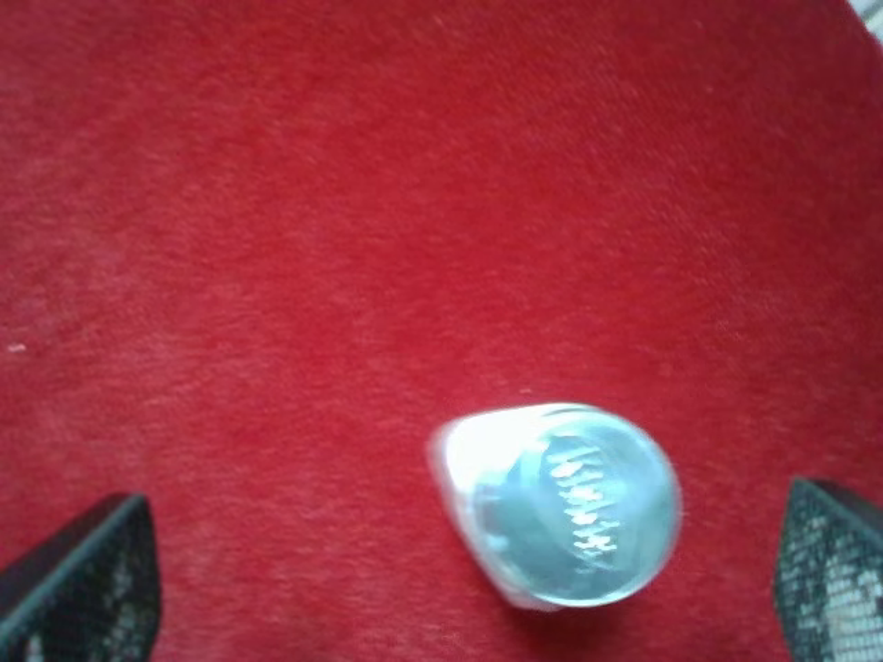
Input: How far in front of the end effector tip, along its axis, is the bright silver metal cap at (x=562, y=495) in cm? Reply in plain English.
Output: Looks like 1.4cm.
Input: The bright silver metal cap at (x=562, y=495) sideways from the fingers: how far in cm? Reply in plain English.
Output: About 1.7cm right.
